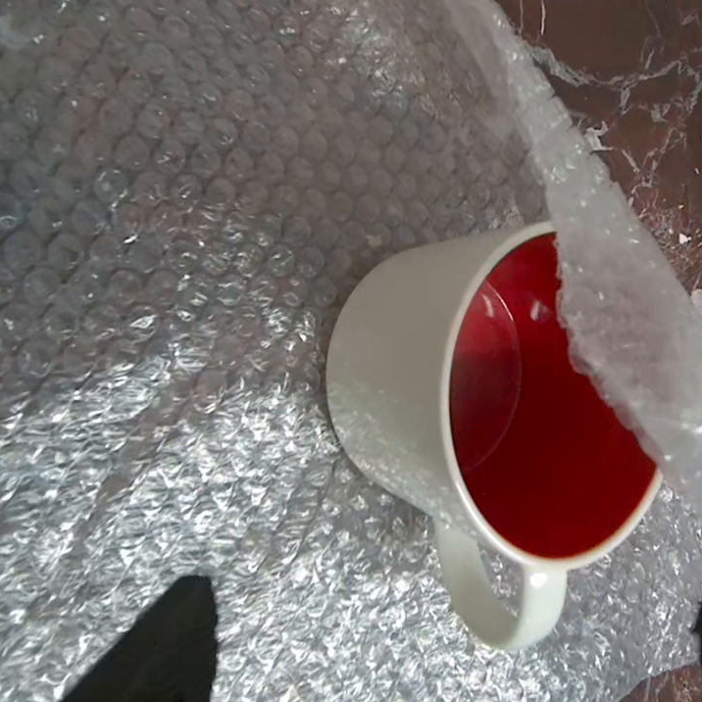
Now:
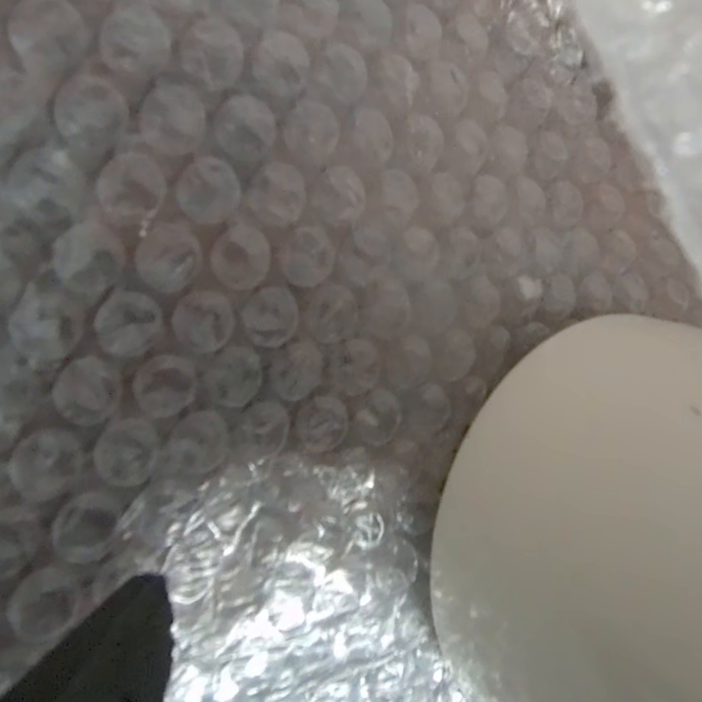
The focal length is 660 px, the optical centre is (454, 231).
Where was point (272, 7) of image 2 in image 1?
[205, 101]
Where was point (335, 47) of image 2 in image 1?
[241, 117]
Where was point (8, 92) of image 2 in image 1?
[82, 156]
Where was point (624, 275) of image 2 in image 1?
[421, 227]
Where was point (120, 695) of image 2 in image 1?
on the gripper
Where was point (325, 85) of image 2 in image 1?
[237, 137]
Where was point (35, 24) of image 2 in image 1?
[92, 123]
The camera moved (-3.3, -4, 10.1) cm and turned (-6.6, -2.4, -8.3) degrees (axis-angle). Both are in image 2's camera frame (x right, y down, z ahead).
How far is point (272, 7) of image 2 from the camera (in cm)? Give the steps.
Same point in image 1: (205, 101)
Lens distortion: small, but non-square pixels can throw off triangulation
Estimated depth ≈ 10.8 cm
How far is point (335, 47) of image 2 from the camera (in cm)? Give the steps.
Same point in image 1: (241, 117)
Lens distortion: small, but non-square pixels can throw off triangulation
Estimated depth ≈ 11.3 cm
